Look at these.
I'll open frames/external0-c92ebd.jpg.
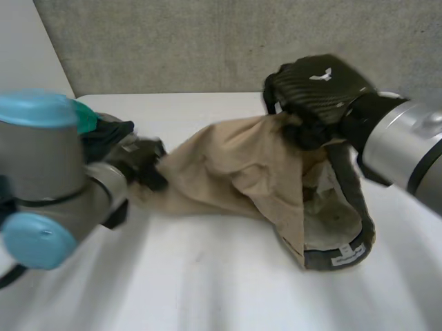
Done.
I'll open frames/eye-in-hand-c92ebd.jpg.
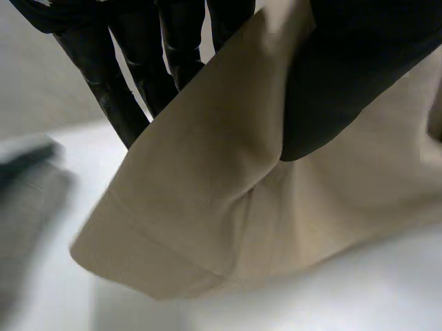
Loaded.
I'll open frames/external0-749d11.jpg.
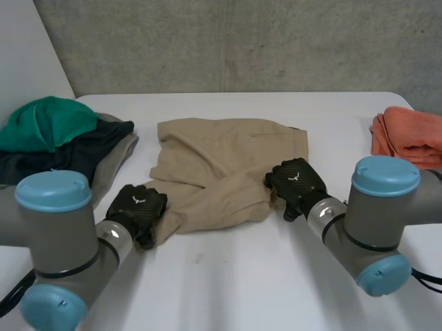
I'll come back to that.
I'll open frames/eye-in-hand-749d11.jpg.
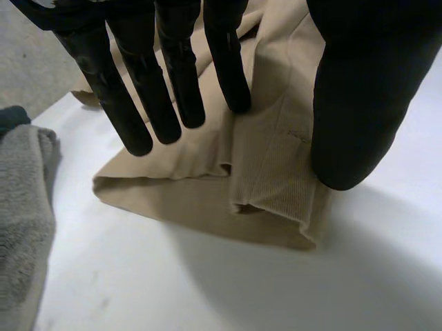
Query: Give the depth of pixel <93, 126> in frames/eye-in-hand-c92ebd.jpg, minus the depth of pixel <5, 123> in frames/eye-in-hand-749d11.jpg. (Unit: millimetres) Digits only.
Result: 300
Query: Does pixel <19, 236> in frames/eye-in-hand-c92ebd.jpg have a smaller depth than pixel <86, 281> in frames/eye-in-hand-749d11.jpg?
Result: No
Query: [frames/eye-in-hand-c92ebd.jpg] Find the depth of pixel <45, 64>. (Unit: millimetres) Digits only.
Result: 546
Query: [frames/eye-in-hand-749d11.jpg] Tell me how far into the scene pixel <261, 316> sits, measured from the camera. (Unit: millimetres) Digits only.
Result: 116
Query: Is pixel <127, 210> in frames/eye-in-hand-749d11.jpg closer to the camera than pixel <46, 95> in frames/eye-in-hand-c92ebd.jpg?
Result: Yes
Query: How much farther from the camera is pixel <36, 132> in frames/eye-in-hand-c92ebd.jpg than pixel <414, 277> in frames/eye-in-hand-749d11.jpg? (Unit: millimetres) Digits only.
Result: 485
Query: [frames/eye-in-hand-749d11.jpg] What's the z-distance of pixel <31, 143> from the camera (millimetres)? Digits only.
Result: 276
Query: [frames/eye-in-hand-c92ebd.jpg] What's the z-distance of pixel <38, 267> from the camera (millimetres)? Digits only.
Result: 235
